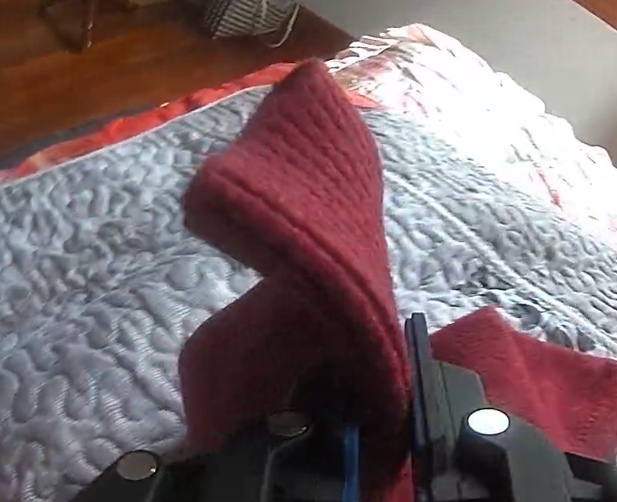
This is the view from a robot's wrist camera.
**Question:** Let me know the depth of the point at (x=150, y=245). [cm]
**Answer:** 39.7 cm

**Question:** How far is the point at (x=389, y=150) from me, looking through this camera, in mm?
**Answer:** 448 mm

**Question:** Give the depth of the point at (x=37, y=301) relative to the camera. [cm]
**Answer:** 34.1 cm

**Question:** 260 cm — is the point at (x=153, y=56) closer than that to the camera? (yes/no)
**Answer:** Yes

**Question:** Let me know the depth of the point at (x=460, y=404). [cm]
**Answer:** 8.5 cm

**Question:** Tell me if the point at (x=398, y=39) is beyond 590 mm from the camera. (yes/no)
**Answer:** Yes

